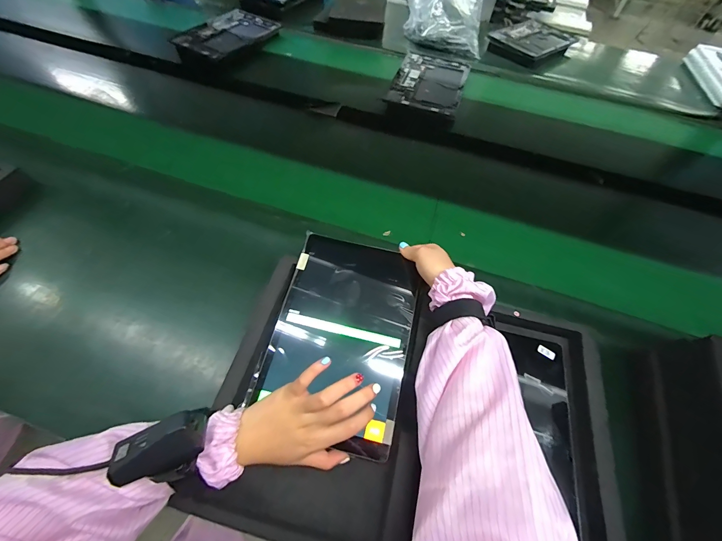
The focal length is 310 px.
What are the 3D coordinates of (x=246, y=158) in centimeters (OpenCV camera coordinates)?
(-24.6, -24.0, 66.6)

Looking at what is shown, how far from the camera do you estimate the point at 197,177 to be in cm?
67.6

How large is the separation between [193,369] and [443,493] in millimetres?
319

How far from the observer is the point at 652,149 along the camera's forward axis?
3.072 ft

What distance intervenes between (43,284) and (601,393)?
777 millimetres

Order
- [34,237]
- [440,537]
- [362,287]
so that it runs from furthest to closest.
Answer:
[34,237], [362,287], [440,537]

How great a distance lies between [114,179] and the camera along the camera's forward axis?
1.719ft

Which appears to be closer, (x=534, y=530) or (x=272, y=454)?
(x=534, y=530)

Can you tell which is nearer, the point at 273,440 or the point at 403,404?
the point at 273,440

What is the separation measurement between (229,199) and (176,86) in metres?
0.503

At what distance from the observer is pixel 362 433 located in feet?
1.131

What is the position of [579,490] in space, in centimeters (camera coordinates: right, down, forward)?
(22.7, 22.9, 32.4)

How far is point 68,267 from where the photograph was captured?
1.598 ft

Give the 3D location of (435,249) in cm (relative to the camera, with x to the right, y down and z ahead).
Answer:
(9.4, -2.7, 39.7)

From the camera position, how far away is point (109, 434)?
271mm

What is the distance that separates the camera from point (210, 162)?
2.232 ft

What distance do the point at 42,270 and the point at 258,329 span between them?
0.376 metres

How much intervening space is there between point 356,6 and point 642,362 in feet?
3.570

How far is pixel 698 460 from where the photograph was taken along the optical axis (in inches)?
12.07

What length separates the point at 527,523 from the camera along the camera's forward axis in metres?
0.202

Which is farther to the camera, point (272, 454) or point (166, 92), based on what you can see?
point (166, 92)

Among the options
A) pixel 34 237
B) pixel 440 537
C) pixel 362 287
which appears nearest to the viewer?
pixel 440 537

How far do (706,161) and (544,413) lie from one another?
1004mm
